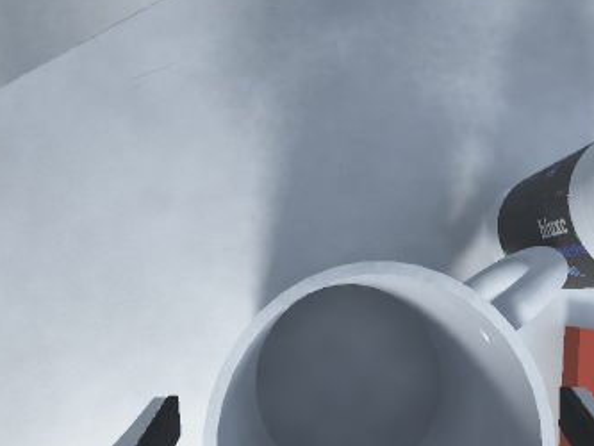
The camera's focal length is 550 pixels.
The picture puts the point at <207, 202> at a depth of 23.6 centimetres.
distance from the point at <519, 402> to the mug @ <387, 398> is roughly 8.9 centimetres
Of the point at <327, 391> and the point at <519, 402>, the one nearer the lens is the point at <519, 402>.
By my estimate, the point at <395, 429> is 21.9 centimetres from the camera.
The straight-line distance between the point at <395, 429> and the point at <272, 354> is 5.6 centimetres.
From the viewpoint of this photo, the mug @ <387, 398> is 22.1 centimetres away.
